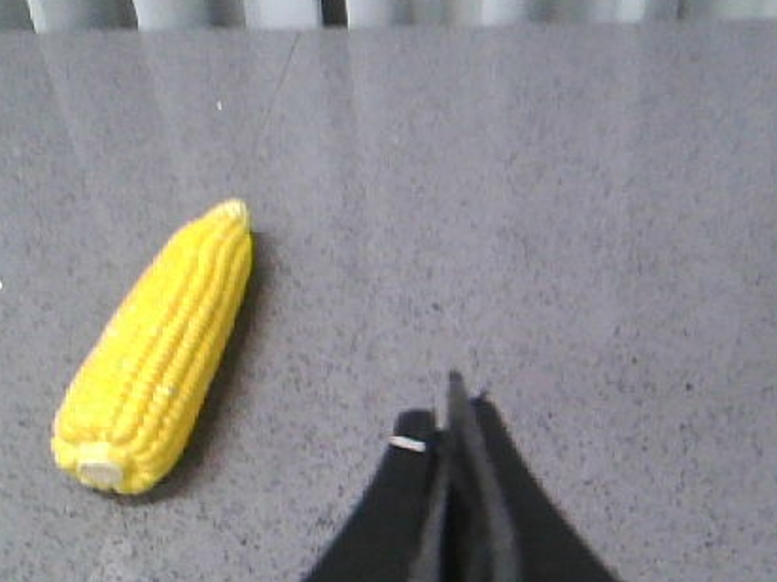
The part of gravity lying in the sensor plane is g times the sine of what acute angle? 51 degrees
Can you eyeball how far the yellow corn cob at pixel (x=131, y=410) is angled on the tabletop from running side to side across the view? 78 degrees
